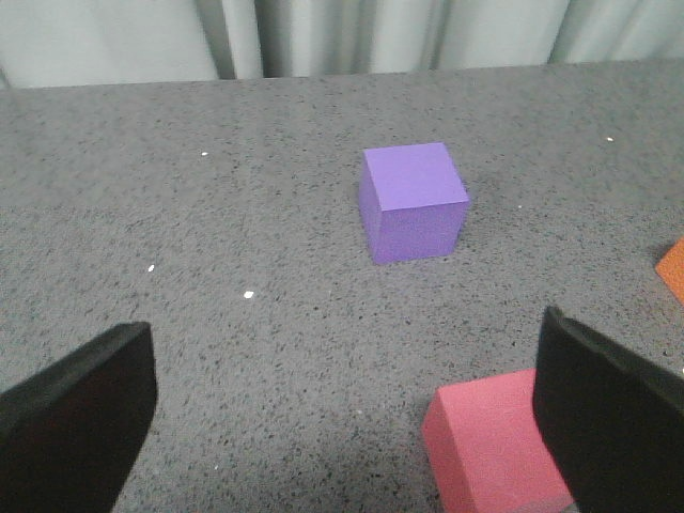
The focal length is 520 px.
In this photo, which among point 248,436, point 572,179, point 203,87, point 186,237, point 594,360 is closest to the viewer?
point 594,360

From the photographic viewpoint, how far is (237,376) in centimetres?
32.7

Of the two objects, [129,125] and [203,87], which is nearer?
[129,125]

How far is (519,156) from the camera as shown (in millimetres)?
467

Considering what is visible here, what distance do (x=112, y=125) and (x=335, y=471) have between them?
1.159 feet

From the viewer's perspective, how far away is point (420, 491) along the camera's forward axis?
289 mm

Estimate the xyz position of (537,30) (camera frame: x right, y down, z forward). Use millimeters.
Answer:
(196, -204, 533)

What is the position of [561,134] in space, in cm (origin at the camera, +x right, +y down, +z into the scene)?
(20.2, -9.1, 48.8)

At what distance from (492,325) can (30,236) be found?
0.339 meters

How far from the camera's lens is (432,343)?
1.129 ft

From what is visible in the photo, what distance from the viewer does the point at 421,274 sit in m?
0.380

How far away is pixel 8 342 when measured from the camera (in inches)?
13.26

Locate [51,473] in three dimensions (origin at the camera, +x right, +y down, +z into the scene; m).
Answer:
(-0.037, 0.030, 0.067)

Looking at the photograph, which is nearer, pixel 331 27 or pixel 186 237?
pixel 186 237

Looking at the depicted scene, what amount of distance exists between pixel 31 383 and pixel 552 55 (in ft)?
2.013

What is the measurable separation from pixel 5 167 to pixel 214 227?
18.8 cm

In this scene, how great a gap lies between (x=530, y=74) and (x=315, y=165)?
26.3 cm

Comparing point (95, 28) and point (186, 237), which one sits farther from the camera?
point (95, 28)

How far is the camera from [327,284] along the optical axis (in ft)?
1.221

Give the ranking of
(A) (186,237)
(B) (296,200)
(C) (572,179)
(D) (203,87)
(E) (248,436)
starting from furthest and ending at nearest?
(D) (203,87) > (C) (572,179) > (B) (296,200) > (A) (186,237) > (E) (248,436)

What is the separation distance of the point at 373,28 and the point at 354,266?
10.79 inches

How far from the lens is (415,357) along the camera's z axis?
0.338 metres

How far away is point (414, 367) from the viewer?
1.095 feet
